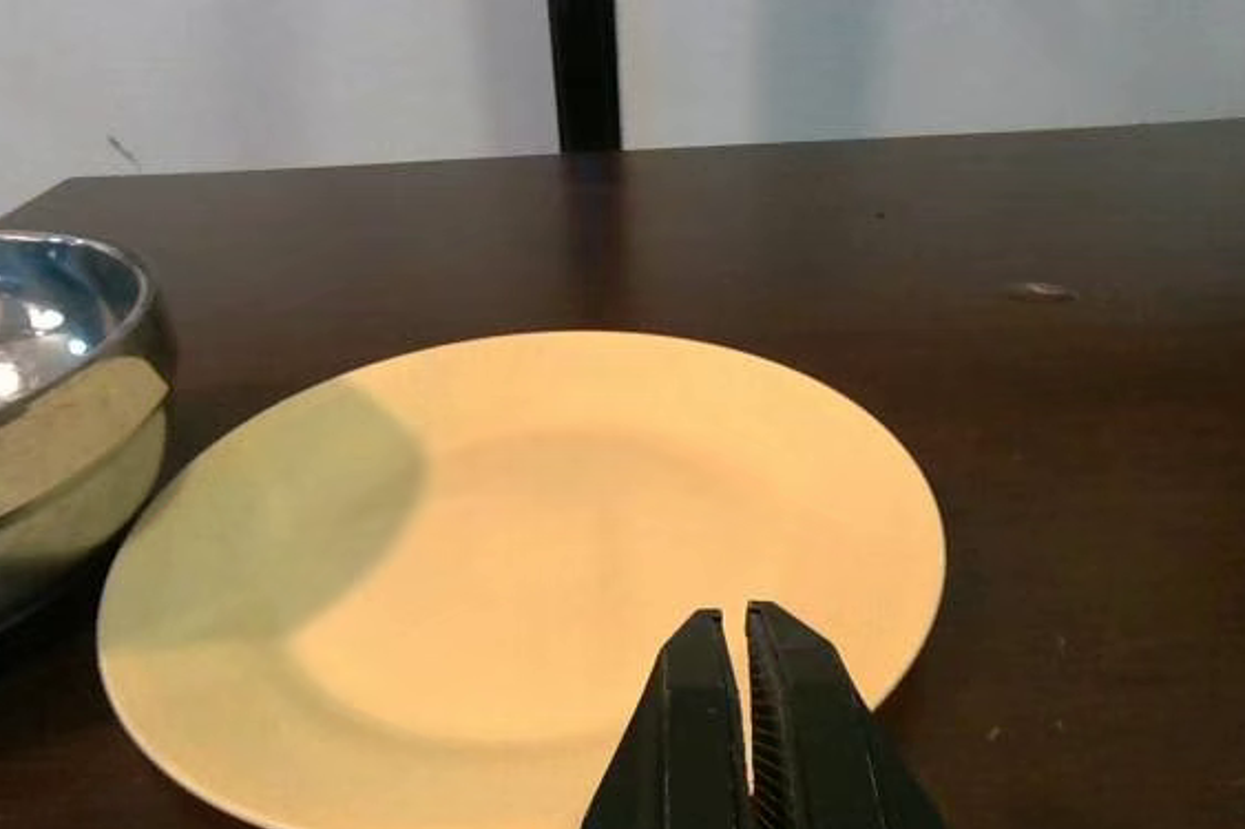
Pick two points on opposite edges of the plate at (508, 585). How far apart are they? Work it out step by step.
Actual span ≈ 20.6 cm
Edges: (149, 756), (868, 414)
Apparent span = √((868 - 149)² + (756 - 414)²) = 796 px
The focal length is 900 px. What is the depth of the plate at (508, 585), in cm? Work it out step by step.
Distance = focal length × actual span / apparent span = 900 × 20.6 / 796 = 23.3 cm
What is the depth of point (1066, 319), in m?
0.360
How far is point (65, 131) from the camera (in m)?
0.744
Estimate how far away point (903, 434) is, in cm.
30.2
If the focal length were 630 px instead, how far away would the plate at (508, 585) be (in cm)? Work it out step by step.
Distance = focal length × actual span / apparent span = 630 × 20.6 / 796 = 16.3 cm
